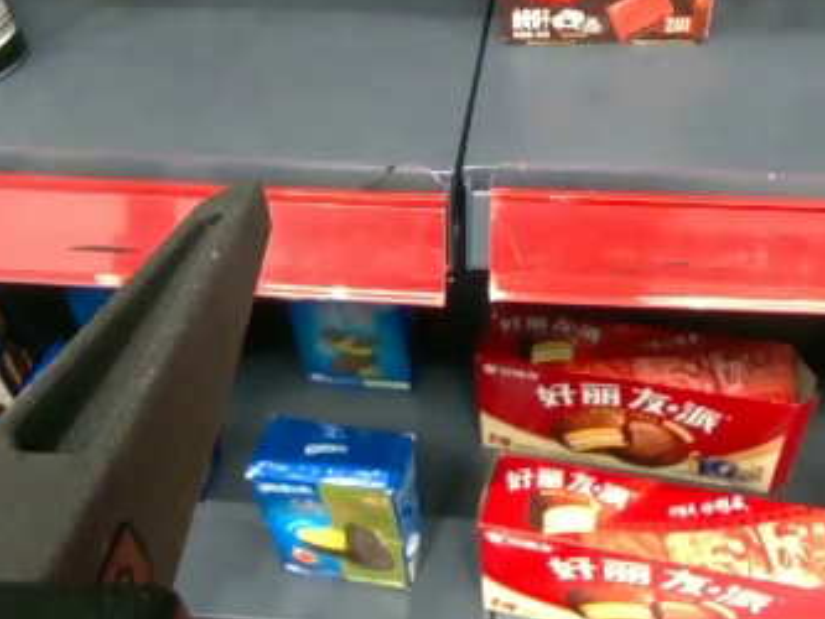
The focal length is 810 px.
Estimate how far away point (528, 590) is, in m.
0.523
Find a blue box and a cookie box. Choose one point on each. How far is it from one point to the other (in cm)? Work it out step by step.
Blue box: pixel (350, 335), depth ≈ 65.9 cm
Cookie box: pixel (719, 573), depth ≈ 47.1 cm
Gap across the image ≈ 28.1 cm
Depth gap = 65.9 - 47.1 = 18.8 cm
Straight-line distance = √(gap across the image² + depth gap²) = √(28.1² + 18.8²) = 33.8 cm
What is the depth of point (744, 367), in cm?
57.7
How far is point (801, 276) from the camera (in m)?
0.271
